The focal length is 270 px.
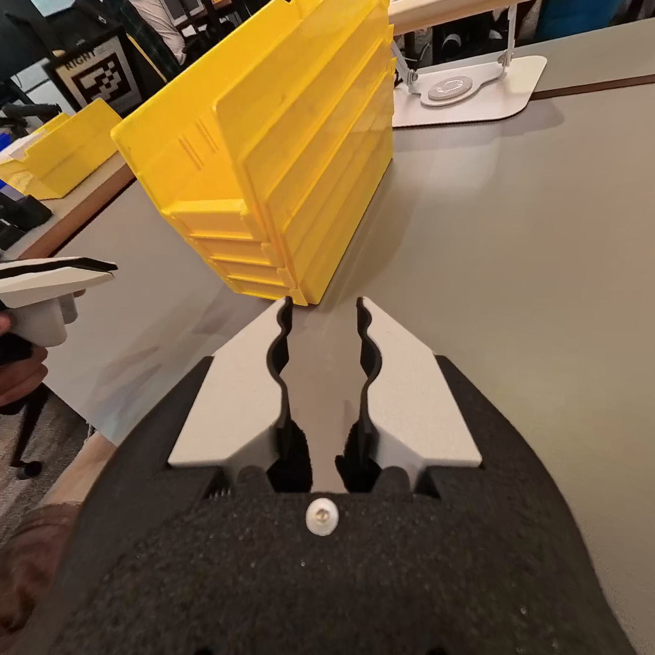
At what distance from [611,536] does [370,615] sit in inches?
7.31

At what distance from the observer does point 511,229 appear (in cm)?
26.1

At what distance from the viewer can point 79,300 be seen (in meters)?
0.449

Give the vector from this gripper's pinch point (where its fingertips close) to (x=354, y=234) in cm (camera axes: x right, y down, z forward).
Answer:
(3.4, -9.6, 17.5)

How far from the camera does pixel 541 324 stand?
0.207 metres

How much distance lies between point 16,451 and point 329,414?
1.590 meters

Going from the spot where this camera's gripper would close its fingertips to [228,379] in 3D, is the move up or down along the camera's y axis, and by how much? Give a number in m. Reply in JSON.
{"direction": "down", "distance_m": 0.031}

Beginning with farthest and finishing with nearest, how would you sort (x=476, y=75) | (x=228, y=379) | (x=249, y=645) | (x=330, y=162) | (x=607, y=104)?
(x=476, y=75), (x=607, y=104), (x=330, y=162), (x=228, y=379), (x=249, y=645)

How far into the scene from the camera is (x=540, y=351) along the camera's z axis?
198 millimetres

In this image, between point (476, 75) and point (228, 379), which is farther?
point (476, 75)

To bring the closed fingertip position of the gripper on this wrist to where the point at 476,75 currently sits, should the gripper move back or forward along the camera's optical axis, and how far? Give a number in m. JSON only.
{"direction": "forward", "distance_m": 0.270}

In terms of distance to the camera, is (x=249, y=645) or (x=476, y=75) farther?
(x=476, y=75)

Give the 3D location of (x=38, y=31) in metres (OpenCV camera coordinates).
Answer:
(-1.189, -1.216, 1.129)

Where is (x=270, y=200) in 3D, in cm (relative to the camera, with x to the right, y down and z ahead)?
(-3.8, -8.3, 18.0)

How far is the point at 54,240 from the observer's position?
0.609 meters

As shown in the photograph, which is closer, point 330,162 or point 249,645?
point 249,645

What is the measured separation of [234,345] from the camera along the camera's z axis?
9.8cm

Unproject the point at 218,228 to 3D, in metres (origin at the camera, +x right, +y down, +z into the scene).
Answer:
(-0.083, -0.075, 0.209)

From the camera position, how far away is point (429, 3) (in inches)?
11.22

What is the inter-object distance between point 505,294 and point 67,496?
0.483 meters

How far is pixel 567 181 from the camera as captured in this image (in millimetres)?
271

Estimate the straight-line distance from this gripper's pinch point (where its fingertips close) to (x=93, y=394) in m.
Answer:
0.333

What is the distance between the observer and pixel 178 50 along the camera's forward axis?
2158 millimetres

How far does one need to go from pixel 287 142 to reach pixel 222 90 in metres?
0.118

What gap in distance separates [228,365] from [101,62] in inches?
49.36

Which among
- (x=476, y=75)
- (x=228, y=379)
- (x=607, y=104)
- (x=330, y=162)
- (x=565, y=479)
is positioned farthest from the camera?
(x=476, y=75)

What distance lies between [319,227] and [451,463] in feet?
0.734
